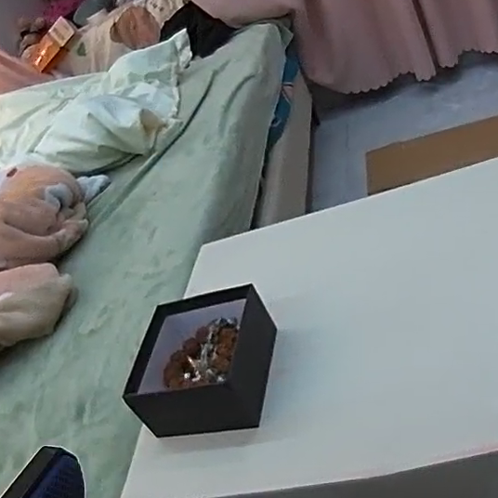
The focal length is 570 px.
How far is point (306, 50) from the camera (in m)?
1.764
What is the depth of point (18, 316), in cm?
65.9
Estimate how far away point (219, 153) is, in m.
0.955
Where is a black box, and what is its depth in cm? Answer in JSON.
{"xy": [236, 402], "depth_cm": 43.5}
